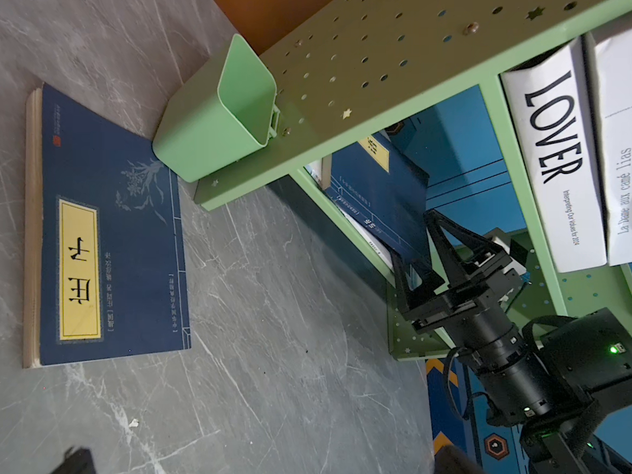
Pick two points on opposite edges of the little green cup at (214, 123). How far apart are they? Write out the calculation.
Actual size ≈ 12.9 cm
Endpoints: (171, 168), (268, 70)
Apparent size = √((268 - 171)² + (168 - 70)²) = 138 px
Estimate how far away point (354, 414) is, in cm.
54.2
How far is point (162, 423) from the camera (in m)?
0.303
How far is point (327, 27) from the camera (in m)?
0.365
